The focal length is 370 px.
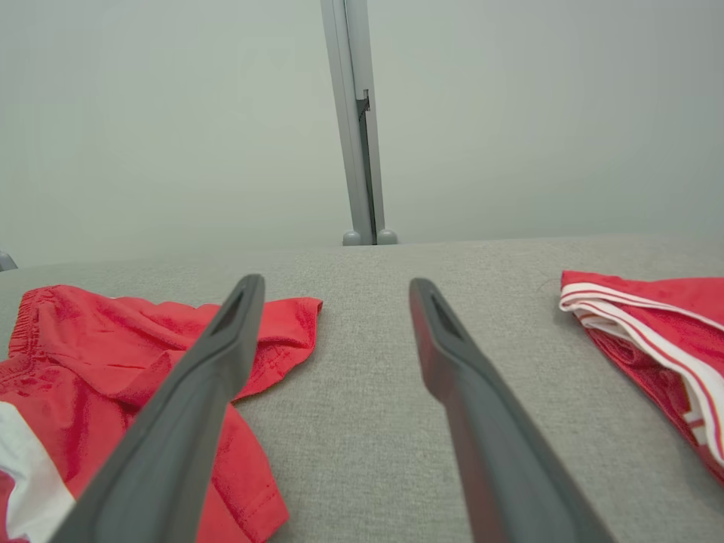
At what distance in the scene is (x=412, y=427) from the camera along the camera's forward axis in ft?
0.732

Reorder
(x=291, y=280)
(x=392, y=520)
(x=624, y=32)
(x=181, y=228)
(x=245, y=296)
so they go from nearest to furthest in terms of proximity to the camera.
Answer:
(x=245, y=296), (x=392, y=520), (x=291, y=280), (x=624, y=32), (x=181, y=228)

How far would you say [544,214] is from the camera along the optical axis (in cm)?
66.9

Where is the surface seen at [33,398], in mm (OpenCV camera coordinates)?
(-217, 84, 225)

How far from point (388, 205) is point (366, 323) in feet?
1.433

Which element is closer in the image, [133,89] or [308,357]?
[308,357]

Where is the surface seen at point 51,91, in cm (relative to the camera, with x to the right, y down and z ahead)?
(-61.2, -35.6, 66.9)

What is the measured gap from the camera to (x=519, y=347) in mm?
269

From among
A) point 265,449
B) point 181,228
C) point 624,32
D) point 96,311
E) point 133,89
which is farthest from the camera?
point 181,228

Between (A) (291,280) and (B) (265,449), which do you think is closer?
(B) (265,449)

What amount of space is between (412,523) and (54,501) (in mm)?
202

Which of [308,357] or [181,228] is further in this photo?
[181,228]

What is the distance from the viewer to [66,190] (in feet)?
2.585

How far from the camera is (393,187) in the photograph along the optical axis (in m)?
0.683

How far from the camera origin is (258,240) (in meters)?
0.782

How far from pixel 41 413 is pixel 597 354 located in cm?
36.9

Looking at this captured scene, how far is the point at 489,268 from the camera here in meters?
0.369

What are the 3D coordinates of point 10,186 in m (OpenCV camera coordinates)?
(-0.840, -0.203, 0.806)

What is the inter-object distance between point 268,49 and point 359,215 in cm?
32.3

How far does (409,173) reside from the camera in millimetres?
666

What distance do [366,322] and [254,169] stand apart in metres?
0.506

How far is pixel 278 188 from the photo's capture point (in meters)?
0.712

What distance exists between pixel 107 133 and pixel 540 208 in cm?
84.3
